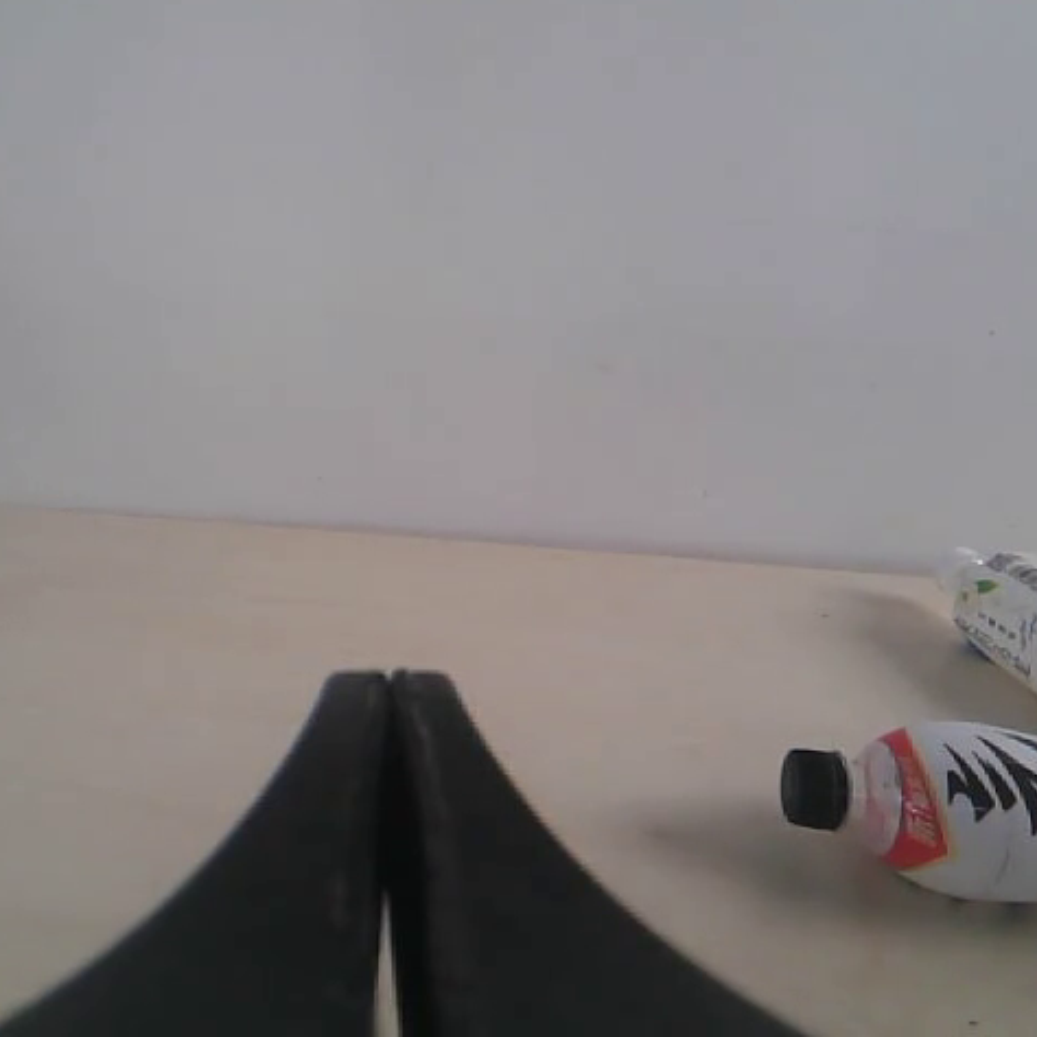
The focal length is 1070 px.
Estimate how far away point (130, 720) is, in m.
0.511
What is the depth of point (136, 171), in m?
0.619
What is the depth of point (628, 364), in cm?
66.8
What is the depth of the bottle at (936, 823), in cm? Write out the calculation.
Actual size ≈ 6.1 cm
Edge pixels: (936, 723), (936, 889)
Size in pixels = 889 - 723 = 166 px
Depth = focal length × actual size / size in pixels = 1070 × 6.1 / 166 = 39.3 cm
